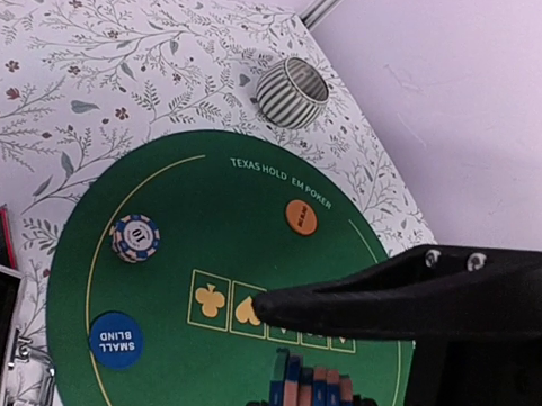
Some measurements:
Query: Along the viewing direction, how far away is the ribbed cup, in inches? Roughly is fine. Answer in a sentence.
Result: The distance between the lens and the ribbed cup is 19 inches.
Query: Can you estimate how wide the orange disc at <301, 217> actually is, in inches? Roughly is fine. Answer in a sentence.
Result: The breadth of the orange disc at <301, 217> is about 2 inches.
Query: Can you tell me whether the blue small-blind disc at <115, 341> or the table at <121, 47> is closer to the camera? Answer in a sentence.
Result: Between the blue small-blind disc at <115, 341> and the table, the one that comes first in depth is the blue small-blind disc.
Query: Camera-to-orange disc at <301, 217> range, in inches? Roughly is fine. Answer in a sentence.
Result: In camera coordinates, the orange disc at <301, 217> has a depth of 20 inches.
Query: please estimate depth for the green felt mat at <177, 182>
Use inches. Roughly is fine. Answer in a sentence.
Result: Looking through the camera, the green felt mat is about 16 inches away.
